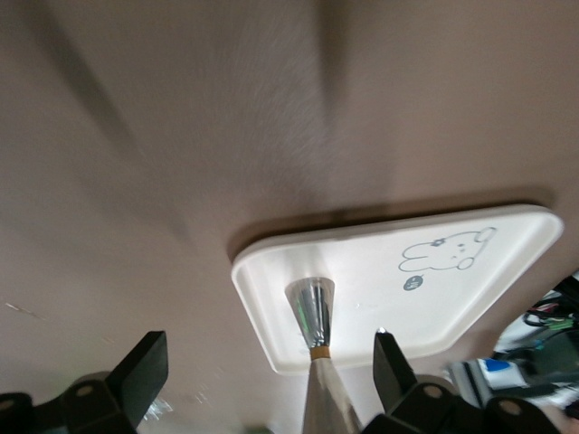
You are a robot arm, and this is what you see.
Input: What's the depth to the spot at (382, 383), in millimeters? Leave out the unit.
Output: 137
Input: Pick the farther one: the spot at (450, 359) or the spot at (48, 99).
Output: spot at (450, 359)
Input: Tell me how far it is between the spot at (450, 359) and the spot at (407, 231). I need it in millimeters. Leave out the unit.
Output: 394
Input: Which is the more faraway one, the spot at (332, 165) or the spot at (354, 217)?
Output: spot at (354, 217)
Input: What distance separates the spot at (473, 356) from the camera, in millimeters? Leave out the unit.
Output: 529
Input: How far are the spot at (382, 383) and the spot at (332, 165) from each other, in millimeters? Leave out the unit.
Output: 105
Input: What is the depth value of the spot at (407, 231), in millimeters? Leave out the unit.
Output: 226
